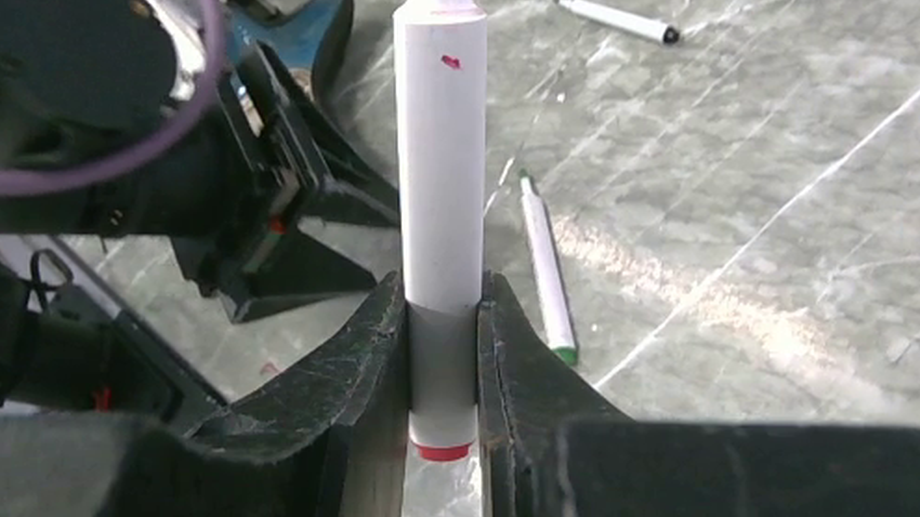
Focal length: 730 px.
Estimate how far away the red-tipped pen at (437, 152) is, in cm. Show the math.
Real size ~ 1.3 cm
Opposite edges: (398, 152), (486, 152)
Size in the image = 486 - 398 = 88 px
Depth = focal length * real size / size in the image = 730 * 1.3 / 88 = 10.8 cm
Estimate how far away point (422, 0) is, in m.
0.098
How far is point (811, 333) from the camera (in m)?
0.303
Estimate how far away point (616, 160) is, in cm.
38.4
